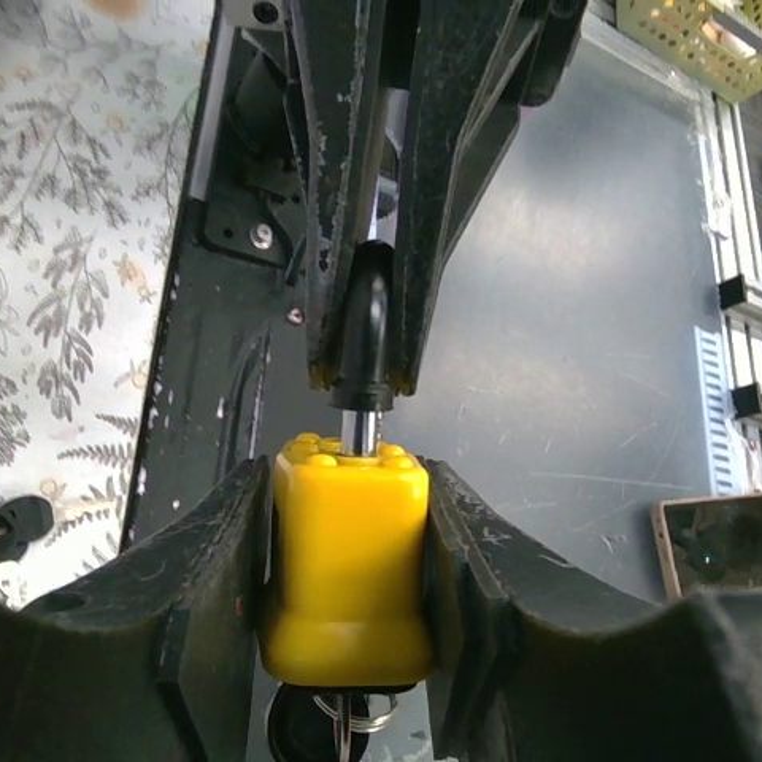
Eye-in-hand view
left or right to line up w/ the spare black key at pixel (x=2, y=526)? left
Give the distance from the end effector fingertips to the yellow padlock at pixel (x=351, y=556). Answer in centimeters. 4.1
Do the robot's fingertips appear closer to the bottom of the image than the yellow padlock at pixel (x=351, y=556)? no
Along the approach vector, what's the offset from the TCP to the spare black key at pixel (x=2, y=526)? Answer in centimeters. 7.0
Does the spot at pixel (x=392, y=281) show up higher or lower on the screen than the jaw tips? higher
